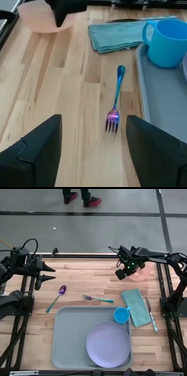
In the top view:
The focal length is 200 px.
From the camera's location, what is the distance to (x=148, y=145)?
0.082m

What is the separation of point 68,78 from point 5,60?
0.179 metres

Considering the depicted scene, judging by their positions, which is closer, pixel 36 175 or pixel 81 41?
pixel 36 175

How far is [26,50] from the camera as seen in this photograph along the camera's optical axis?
0.538m

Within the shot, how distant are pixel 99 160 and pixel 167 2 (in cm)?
61.7

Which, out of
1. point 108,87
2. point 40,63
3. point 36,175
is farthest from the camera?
point 40,63

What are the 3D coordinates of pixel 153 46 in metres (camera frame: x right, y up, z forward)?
(0.141, 0.111, 0.482)

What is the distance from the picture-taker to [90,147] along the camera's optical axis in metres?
0.366

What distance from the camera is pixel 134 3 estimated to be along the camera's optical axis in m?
0.704

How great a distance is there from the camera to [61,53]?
0.537 meters

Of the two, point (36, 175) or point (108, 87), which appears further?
point (108, 87)

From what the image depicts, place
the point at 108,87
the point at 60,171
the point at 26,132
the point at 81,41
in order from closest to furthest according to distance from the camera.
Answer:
the point at 60,171, the point at 26,132, the point at 108,87, the point at 81,41

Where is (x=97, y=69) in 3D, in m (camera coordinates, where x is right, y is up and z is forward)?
(0.008, 0.060, 0.502)

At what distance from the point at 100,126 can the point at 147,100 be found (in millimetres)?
109

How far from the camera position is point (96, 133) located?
15.15 inches

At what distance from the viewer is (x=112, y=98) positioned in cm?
44.4

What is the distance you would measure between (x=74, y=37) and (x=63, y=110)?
0.878ft

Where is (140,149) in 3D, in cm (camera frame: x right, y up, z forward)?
(2.0, -2.4, 8.9)

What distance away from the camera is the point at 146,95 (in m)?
0.426

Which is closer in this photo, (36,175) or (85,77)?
(36,175)

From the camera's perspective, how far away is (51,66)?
50.1 cm

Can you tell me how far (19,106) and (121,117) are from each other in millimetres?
215

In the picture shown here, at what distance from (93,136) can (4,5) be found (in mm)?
2655
